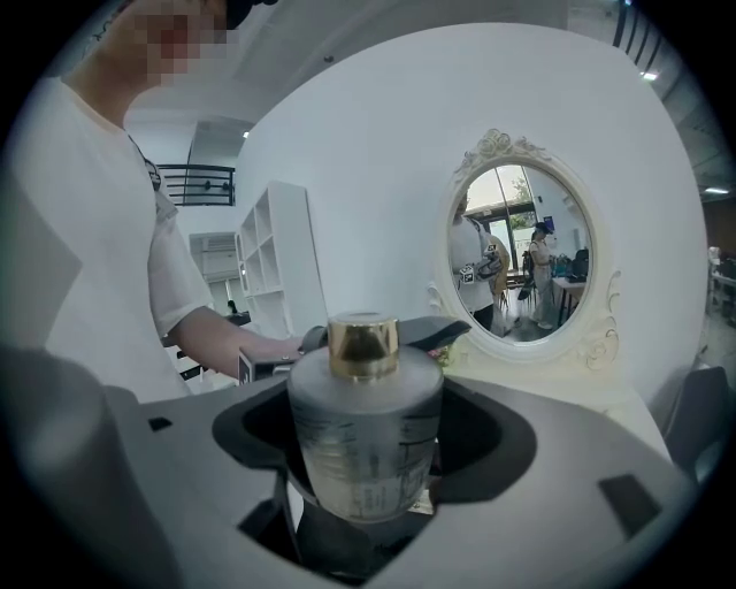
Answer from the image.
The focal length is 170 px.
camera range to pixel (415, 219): 578 mm.
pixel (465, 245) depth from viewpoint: 502 mm.
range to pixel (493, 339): 478 mm.
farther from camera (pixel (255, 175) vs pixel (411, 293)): Pixel (255, 175).
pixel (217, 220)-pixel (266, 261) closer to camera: Pixel (266, 261).
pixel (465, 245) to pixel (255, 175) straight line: 2215 mm.
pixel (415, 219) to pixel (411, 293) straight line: 277 mm.
